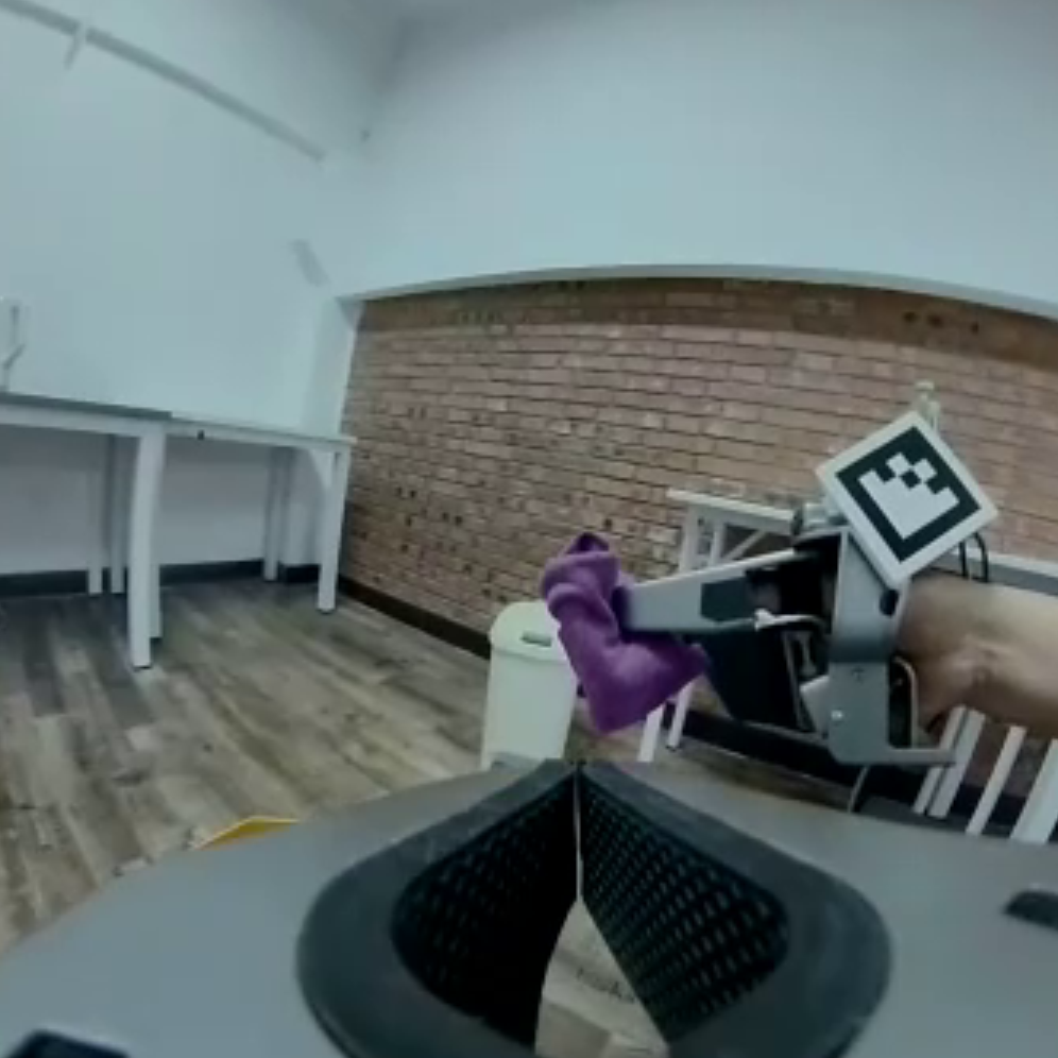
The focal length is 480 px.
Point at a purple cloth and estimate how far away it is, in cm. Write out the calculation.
Pixel: (623, 673)
Opposite edges: (545, 569), (659, 702)
Span in the image = √((659 - 545)² + (702 - 569)²) = 175 px
Real span ≈ 8.9 cm
Distance from the camera = focal length × real span / span in the image = 480 × 8.9 / 175 = 24.4 cm
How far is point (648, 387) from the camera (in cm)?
150.6
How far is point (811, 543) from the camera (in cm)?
20.7
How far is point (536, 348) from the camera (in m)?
1.698
